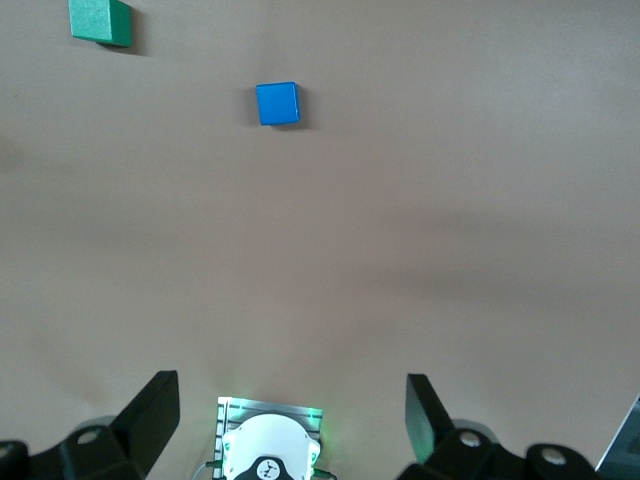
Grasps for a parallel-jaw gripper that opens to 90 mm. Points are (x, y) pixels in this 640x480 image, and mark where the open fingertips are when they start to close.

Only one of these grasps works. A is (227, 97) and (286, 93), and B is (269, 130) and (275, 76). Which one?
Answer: B

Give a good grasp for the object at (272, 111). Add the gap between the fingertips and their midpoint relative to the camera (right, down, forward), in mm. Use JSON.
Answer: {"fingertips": [[253, 106], [306, 102]], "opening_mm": 71, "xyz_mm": [-57, -182, 512]}

